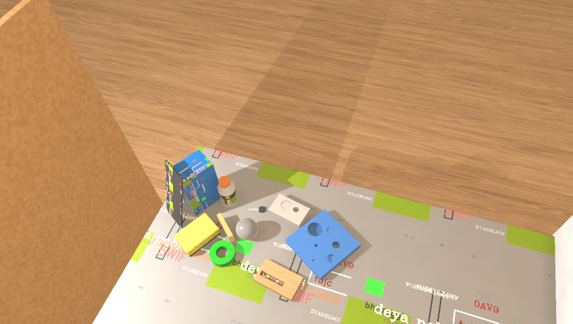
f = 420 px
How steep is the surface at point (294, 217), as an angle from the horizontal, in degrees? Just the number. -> 1
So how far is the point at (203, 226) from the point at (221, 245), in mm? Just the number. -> 70
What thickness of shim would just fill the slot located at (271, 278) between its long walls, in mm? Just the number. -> 12
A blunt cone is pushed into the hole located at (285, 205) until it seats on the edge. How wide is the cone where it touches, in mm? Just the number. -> 29
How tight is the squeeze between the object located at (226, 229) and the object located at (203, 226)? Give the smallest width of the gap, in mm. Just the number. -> 11
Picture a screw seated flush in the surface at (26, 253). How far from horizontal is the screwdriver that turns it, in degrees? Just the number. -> 0
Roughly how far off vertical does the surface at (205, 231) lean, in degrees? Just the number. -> 90
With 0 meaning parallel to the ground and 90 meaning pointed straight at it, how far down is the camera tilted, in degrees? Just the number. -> 54
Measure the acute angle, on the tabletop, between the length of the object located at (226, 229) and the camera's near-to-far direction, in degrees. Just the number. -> 26
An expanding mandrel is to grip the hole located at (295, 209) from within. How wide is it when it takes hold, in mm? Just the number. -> 15
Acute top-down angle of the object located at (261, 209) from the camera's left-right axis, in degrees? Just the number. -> 2
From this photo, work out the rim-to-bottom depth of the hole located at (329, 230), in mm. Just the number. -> 3
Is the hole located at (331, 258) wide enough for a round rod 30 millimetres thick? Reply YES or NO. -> NO.
